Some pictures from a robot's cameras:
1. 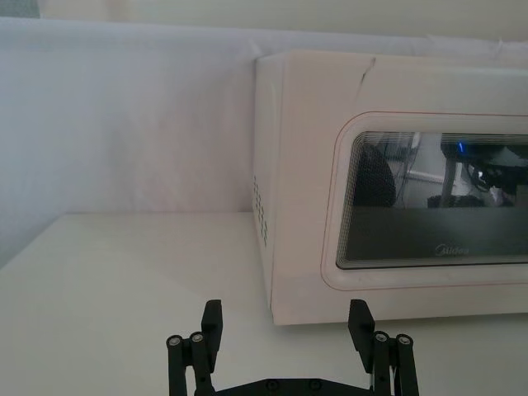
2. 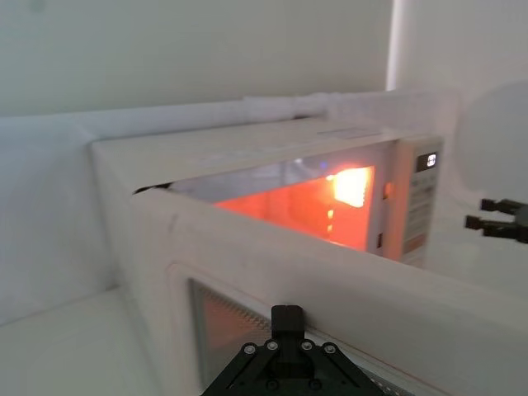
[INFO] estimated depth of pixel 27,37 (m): 0.480
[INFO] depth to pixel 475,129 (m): 0.997
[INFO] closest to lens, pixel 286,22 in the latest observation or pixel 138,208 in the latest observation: pixel 138,208 in the latest observation
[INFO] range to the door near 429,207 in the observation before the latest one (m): 0.289
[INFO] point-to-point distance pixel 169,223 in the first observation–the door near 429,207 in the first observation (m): 0.381
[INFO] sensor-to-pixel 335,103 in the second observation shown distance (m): 0.733
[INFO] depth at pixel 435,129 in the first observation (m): 0.248
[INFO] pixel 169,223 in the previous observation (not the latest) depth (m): 0.522
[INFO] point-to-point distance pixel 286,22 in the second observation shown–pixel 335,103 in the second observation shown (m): 0.229
